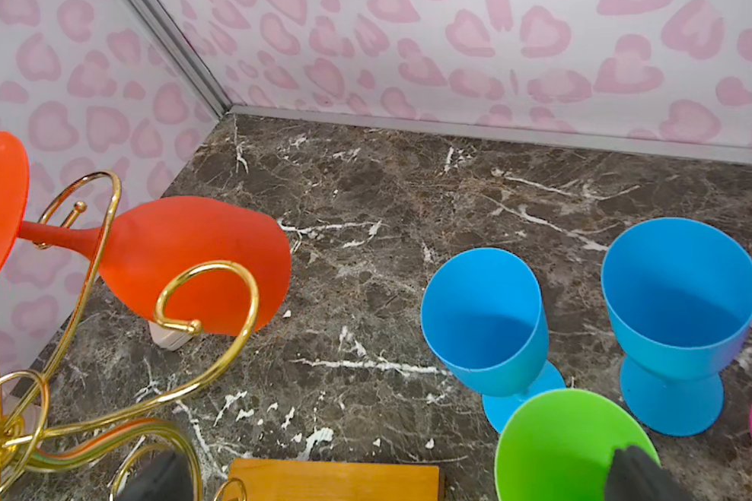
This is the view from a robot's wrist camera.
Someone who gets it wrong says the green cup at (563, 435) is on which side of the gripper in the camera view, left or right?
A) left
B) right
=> A
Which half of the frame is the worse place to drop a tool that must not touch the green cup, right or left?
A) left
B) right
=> B
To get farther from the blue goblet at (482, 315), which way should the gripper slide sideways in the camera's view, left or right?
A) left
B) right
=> A
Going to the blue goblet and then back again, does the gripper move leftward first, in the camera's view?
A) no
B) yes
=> A
